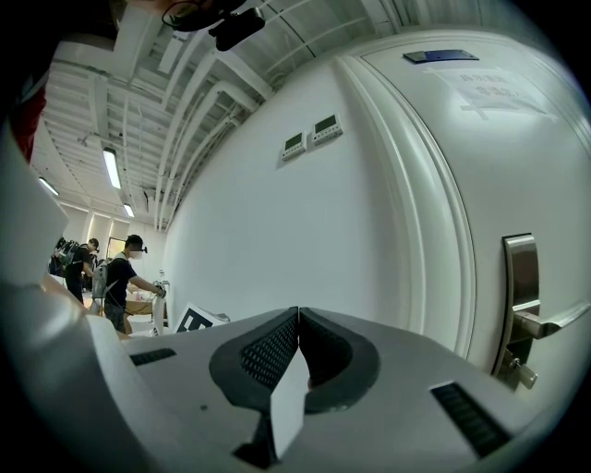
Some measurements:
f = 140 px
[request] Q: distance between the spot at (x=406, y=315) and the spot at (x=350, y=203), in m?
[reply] 0.214 metres.
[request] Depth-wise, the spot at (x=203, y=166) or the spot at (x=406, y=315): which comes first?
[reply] The spot at (x=406, y=315).
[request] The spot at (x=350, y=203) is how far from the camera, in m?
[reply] 0.258 metres.
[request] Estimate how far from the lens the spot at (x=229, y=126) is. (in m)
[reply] 1.098 metres.
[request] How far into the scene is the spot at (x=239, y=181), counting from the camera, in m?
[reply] 0.591 metres.
